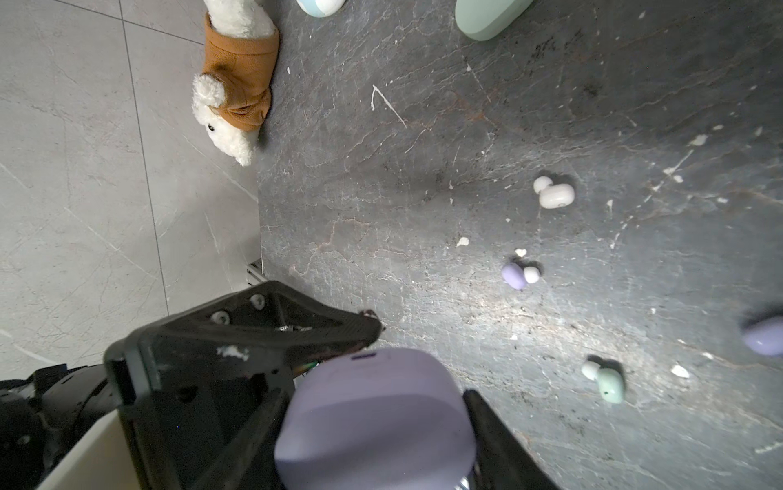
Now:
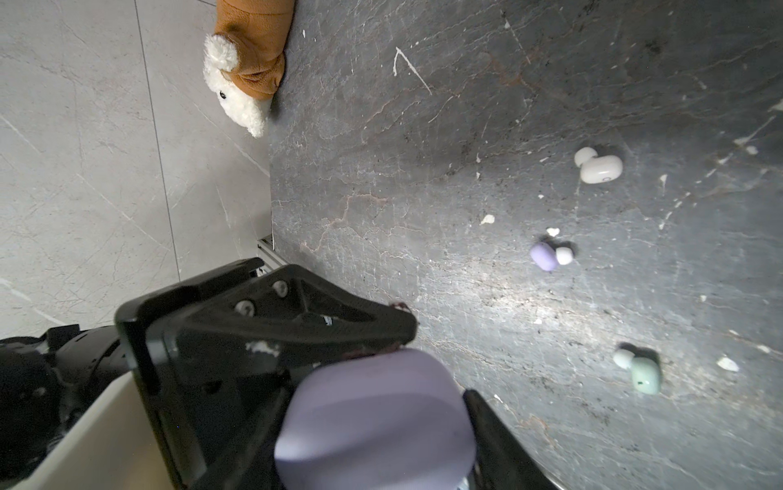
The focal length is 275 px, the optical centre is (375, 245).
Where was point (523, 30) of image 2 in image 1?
[482, 73]
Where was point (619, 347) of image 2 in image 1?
[587, 359]
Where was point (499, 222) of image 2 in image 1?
[473, 244]
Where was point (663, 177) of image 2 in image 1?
[610, 202]
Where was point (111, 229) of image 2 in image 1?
[98, 260]
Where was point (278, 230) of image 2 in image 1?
[267, 255]
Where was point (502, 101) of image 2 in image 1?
[468, 134]
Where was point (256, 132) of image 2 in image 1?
[244, 162]
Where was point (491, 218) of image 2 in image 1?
[465, 240]
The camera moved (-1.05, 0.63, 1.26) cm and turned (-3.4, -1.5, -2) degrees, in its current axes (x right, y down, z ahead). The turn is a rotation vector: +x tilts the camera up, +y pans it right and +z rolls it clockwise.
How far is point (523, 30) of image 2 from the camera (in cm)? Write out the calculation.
In image 1: (482, 73)
Lens distortion: small, but non-square pixels can throw off triangulation
Estimated depth ≈ 20.5 cm
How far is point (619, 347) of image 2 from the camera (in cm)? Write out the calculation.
In image 1: (587, 359)
Lens distortion: small
Without the rotation = (587, 359) rotated by (3.4, 1.5, 2) degrees = (590, 350)
Shift in x = 590 − 619 = -29 px
Pixels from centre = 590 − 375 = 215 px
Depth = (focal length × move right − pixels from centre × move ahead) ÷ shift = (275 × (-1.05) − 215 × 1.26) ÷ (-29) = (-288.75 − 270.9) ÷ (-29) = -559.65 ÷ (-29) = 19.3 cm
